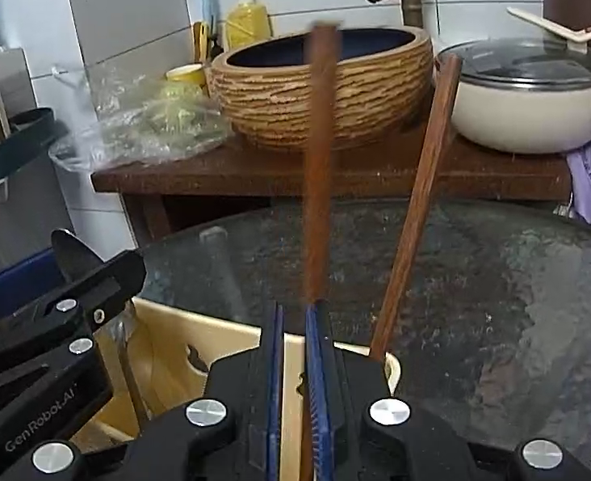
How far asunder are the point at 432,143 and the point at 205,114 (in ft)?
2.451

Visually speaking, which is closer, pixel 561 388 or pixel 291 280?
pixel 561 388

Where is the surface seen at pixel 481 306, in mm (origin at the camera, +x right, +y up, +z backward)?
(165, -62, -420)

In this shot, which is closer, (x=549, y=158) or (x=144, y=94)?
(x=549, y=158)

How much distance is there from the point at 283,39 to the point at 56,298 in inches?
36.00

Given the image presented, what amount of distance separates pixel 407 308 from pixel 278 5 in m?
0.854

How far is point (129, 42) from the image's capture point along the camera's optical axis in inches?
36.08

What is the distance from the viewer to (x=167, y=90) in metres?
0.885

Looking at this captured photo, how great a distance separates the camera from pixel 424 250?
1.677 feet

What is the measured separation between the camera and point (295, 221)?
60.8 cm

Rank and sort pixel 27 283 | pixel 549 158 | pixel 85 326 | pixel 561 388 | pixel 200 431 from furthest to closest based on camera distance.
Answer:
1. pixel 549 158
2. pixel 561 388
3. pixel 27 283
4. pixel 85 326
5. pixel 200 431

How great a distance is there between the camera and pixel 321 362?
0.322 ft

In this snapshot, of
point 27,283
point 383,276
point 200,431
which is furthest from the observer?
point 383,276

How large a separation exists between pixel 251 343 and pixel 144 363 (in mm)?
67

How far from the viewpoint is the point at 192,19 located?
1110 mm

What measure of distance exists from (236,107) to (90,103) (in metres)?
0.299

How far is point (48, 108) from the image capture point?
869 millimetres

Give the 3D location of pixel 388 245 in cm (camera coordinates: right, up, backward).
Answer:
(10.0, -0.6, -53.1)

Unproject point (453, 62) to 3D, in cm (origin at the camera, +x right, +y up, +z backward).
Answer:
(5.1, 5.6, -14.7)

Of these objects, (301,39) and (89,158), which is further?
(301,39)

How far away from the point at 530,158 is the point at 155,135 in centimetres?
62.6

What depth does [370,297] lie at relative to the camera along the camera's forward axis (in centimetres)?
46.2

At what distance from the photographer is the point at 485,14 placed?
91.5 centimetres
